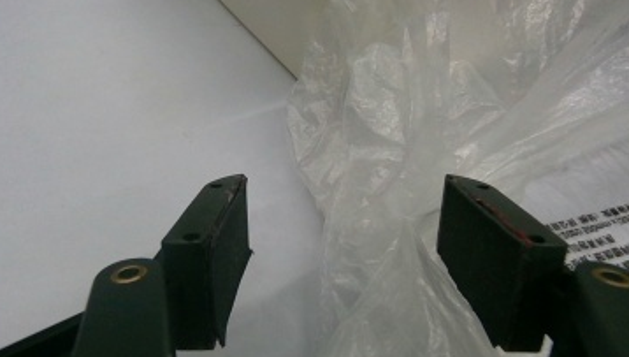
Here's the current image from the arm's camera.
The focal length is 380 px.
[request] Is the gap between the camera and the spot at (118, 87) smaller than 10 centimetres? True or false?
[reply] false
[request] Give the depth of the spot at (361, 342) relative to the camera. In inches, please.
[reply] The estimated depth of the spot at (361, 342) from the camera is 3.9 inches.
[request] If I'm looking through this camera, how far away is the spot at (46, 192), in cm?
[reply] The range from the camera to the spot at (46, 192) is 13.8 centimetres.
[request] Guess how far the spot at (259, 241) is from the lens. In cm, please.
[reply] The distance from the camera to the spot at (259, 241) is 13.1 centimetres.
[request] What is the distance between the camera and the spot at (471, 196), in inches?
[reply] The camera sees the spot at (471, 196) at a depth of 3.4 inches.
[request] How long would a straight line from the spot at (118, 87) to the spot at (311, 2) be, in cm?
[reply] As the crow flies, the spot at (118, 87) to the spot at (311, 2) is 10.0 centimetres.
